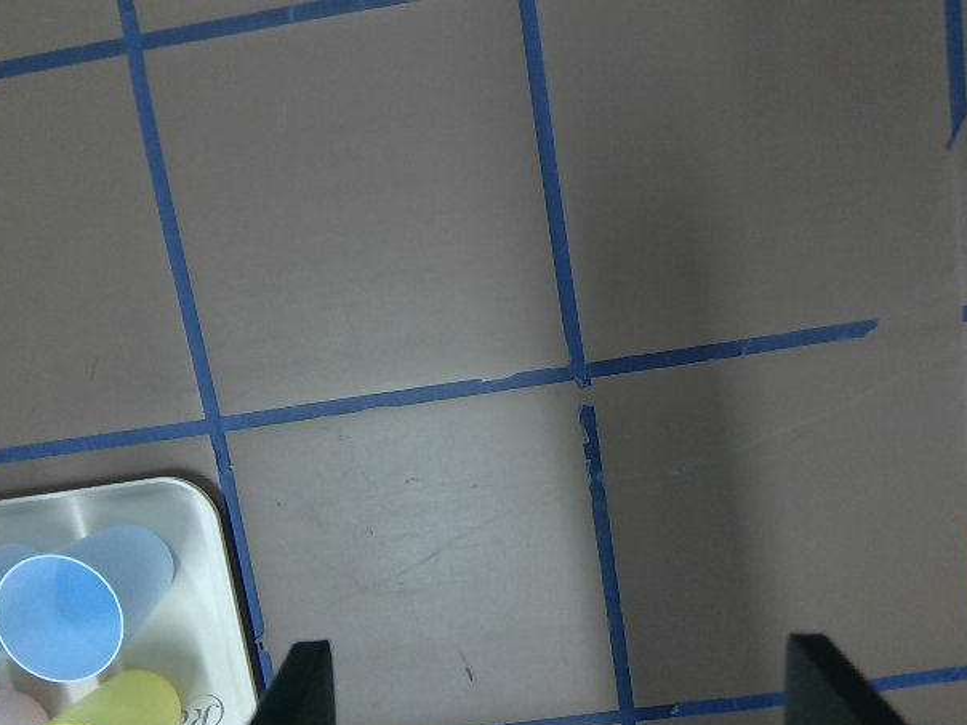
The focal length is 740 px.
**Please say distance from gripper finger tip until the cup located at (68,608). Answer in inches.**
16.9

